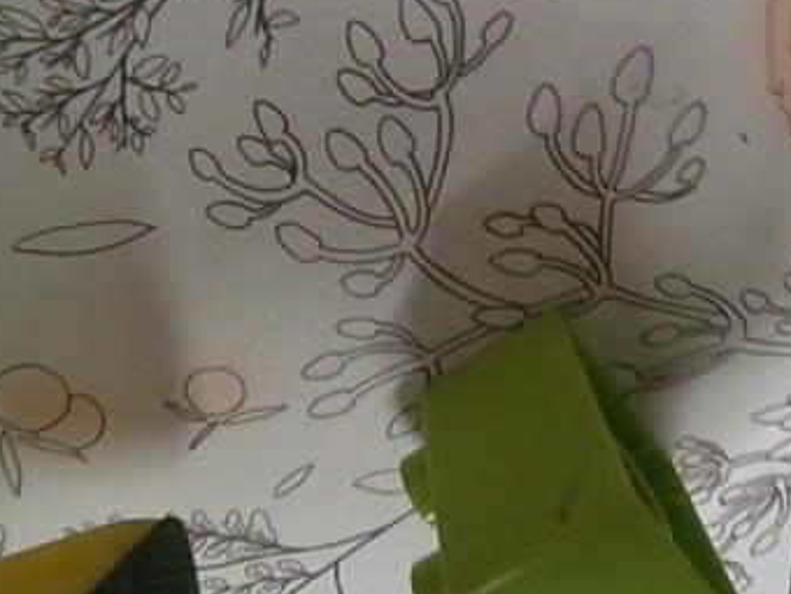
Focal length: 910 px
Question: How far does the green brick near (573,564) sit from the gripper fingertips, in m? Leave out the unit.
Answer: 0.017

